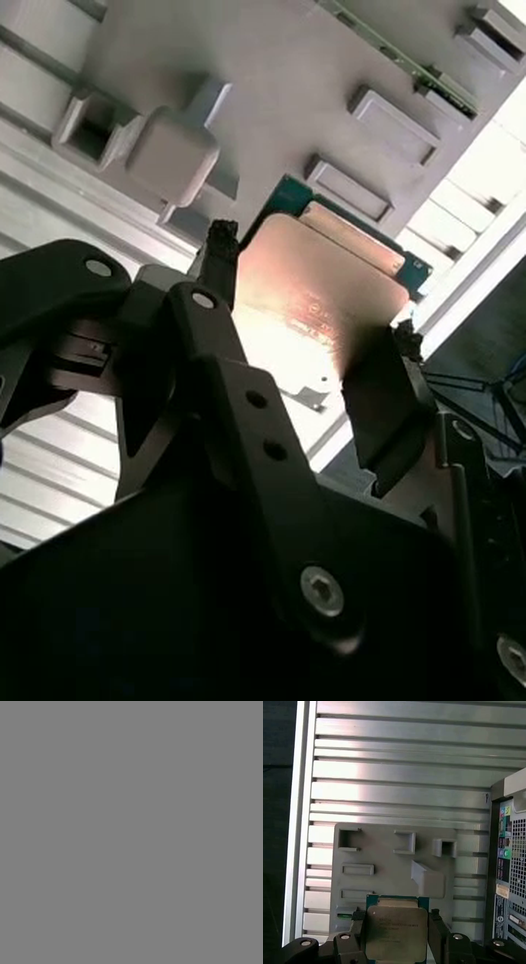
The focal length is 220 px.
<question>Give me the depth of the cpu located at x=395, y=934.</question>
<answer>Estimated at 150 millimetres.</answer>
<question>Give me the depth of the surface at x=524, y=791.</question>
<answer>Estimated at 304 millimetres.</answer>
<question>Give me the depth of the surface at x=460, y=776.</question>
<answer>Estimated at 404 millimetres.</answer>
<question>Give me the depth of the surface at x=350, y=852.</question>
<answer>Estimated at 384 millimetres.</answer>
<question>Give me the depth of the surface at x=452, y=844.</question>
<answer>Estimated at 362 millimetres.</answer>
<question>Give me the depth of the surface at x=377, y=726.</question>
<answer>Estimated at 401 millimetres.</answer>
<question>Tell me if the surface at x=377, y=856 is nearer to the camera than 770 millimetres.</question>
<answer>yes</answer>
